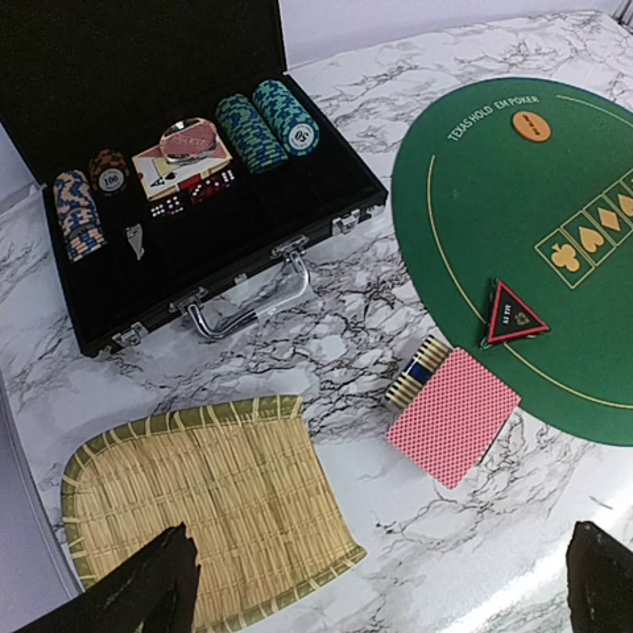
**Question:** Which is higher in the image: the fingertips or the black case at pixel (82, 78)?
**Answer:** the black case at pixel (82, 78)

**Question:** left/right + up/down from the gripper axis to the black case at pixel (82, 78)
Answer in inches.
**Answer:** left: 11; up: 7

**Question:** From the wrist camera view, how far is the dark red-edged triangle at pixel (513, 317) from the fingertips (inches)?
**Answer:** 12

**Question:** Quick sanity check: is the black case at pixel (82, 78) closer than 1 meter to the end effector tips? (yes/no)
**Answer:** yes

